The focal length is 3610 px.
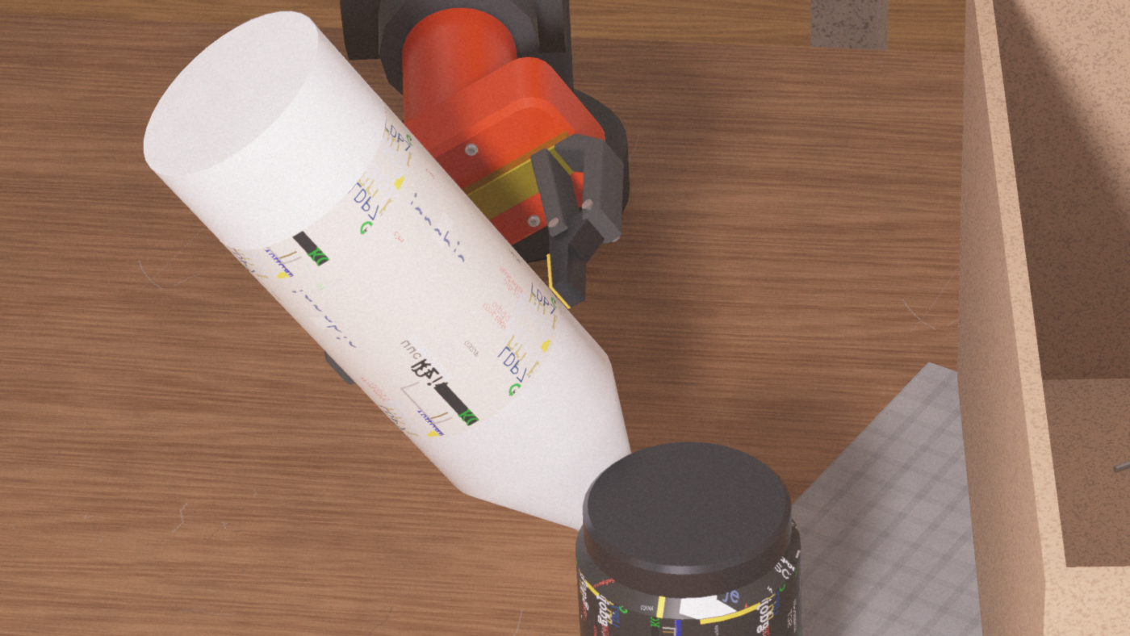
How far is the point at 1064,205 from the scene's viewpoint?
1.520 meters

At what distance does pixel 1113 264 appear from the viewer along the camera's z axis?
5.041 ft

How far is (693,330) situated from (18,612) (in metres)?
0.335

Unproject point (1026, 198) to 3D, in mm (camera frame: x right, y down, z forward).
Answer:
(194, -50, 1518)

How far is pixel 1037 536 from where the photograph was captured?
1159 mm

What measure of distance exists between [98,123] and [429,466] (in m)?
0.332

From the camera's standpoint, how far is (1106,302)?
5.080 ft

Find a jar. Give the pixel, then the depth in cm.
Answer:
(688, 546), 128.4 cm

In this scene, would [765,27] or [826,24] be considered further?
[765,27]

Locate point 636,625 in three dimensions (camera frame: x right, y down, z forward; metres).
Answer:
(0.026, 0.110, 1.292)

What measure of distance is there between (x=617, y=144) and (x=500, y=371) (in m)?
0.396

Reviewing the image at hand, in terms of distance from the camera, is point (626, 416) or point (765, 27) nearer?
point (626, 416)

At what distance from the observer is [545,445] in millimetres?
1323

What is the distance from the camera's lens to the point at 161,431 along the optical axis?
1577mm

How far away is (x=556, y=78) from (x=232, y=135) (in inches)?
8.07

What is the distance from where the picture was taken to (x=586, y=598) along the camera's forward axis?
4.295 feet

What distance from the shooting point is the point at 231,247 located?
1.271 metres

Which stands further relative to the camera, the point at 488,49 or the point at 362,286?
the point at 488,49
